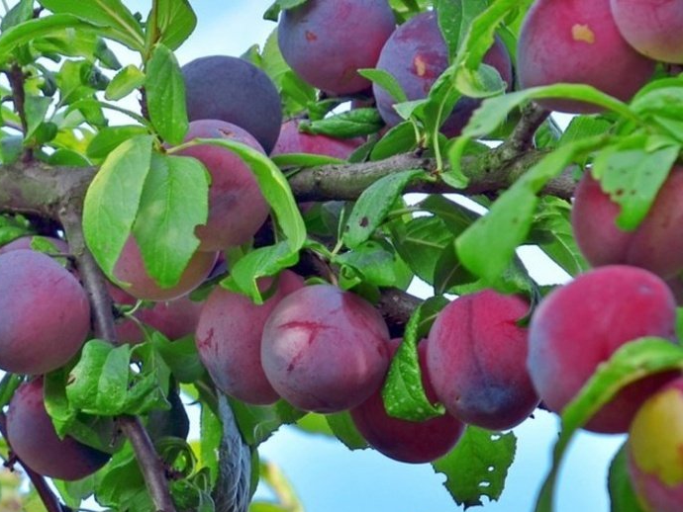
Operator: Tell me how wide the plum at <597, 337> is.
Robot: 52 mm
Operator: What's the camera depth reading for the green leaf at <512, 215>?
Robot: 691 mm
